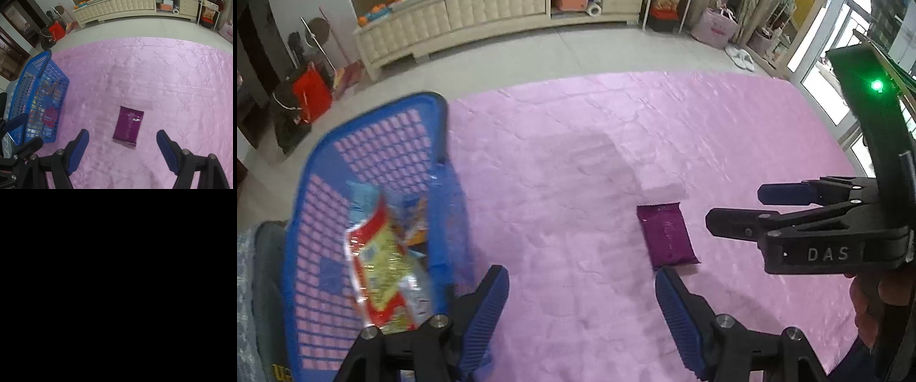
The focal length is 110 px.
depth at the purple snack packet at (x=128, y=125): 8.2 in
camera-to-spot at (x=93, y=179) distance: 7.1 in
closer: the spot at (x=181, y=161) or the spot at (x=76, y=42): The spot at (x=181, y=161)
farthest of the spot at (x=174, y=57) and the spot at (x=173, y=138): The spot at (x=174, y=57)
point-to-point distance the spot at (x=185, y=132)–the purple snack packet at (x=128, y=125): 4.9 in
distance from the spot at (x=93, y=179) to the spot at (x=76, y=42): 57.4 in
